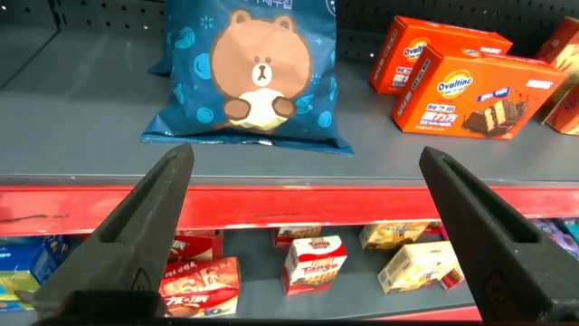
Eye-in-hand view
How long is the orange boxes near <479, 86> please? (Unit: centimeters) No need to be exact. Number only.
18
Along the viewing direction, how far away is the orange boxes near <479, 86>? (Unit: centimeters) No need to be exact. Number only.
35
